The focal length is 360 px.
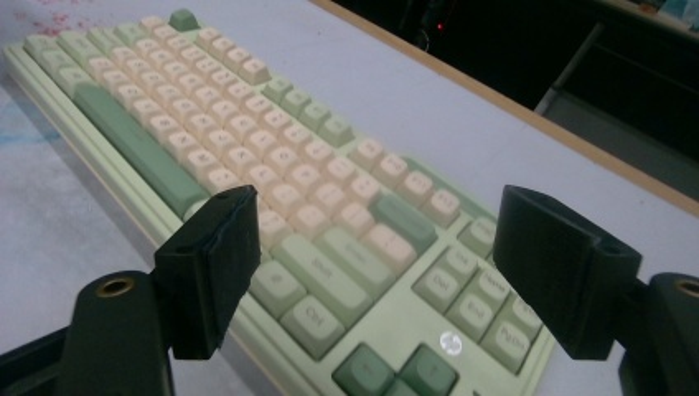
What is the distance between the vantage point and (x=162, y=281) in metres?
0.066

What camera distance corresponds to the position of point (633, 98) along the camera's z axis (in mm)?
1323

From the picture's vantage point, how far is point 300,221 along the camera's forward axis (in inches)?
7.10

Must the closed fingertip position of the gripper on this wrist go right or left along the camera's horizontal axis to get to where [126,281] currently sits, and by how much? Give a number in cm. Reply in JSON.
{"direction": "left", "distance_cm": 5.0}

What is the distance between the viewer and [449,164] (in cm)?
30.5

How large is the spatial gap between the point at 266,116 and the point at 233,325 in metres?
0.132

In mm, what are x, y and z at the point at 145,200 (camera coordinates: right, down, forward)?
(-101, 1, 177)

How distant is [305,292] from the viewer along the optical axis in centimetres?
15.8

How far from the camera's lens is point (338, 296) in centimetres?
15.5

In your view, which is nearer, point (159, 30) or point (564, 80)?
point (159, 30)

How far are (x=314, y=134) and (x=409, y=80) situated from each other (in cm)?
21.6

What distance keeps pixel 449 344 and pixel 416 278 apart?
0.034 meters

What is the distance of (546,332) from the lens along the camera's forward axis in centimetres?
17.1

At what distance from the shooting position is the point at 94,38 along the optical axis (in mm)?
256

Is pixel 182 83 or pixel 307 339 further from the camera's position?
pixel 182 83

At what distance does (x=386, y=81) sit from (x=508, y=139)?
0.142 metres

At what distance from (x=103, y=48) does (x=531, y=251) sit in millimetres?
299

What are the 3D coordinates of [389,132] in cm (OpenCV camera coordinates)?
(3.6, -5.8, 31.8)

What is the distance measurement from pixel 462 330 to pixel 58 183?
226 mm

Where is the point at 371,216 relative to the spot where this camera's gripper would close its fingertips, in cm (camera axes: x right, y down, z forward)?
(0.3, 0.4, 8.0)

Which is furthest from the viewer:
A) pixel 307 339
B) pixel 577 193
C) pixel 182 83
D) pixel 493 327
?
pixel 577 193

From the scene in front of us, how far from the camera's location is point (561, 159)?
14.28 inches

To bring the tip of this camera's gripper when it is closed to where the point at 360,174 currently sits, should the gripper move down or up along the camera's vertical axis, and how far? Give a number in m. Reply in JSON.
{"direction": "up", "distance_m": 0.021}

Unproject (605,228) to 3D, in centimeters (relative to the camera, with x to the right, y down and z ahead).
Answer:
(21.4, 2.5, 29.6)

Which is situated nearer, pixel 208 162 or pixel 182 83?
pixel 208 162

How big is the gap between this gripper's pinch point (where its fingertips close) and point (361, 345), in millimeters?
66

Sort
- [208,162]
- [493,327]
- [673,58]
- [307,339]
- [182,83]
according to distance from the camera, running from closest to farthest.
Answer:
[307,339], [493,327], [208,162], [182,83], [673,58]
